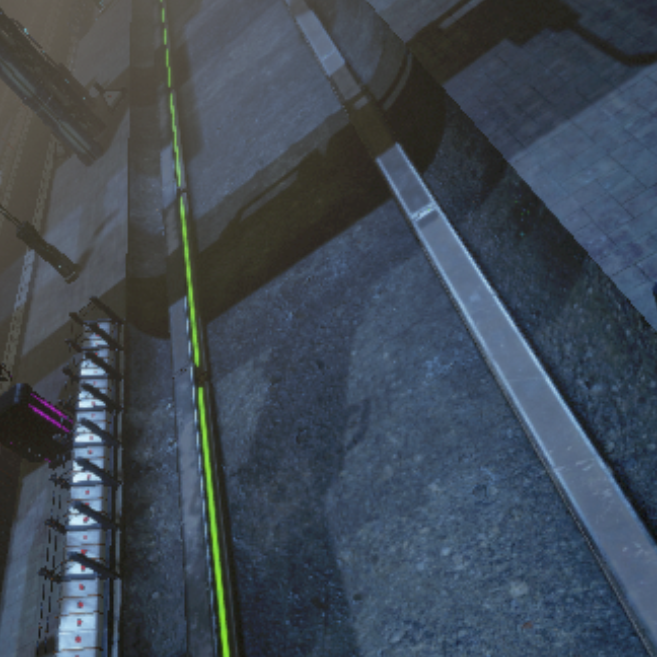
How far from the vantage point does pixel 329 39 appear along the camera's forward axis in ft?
75.7

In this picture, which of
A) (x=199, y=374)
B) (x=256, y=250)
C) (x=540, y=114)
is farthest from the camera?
(x=256, y=250)

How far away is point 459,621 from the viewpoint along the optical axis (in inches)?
373

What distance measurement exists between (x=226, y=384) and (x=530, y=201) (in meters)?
7.63

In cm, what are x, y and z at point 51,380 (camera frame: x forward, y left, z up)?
(1883, 849, -157)

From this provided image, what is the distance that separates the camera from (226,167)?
23574 millimetres

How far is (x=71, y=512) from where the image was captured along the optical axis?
13.0m

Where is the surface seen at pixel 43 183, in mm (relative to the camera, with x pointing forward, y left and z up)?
(31961, 14260, 7143)

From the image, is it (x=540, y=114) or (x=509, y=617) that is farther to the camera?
(x=540, y=114)

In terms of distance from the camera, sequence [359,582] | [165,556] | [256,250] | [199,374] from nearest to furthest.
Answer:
[359,582]
[165,556]
[199,374]
[256,250]

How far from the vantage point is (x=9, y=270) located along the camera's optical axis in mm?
27276

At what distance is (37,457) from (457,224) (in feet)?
37.2

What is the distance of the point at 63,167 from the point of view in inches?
1239

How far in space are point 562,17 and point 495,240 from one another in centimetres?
527

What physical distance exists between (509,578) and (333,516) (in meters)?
3.38

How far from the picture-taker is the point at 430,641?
9.46 meters

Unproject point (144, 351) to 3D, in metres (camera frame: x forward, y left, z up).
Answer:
(17.85, 5.20, -0.68)

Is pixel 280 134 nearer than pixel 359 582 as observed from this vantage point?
No

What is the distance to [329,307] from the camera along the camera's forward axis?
15691mm

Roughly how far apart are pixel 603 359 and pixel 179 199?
621 inches

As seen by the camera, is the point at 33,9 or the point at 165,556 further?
the point at 33,9

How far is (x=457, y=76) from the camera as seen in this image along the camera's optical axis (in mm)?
16673

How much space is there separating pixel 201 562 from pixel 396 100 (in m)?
13.6
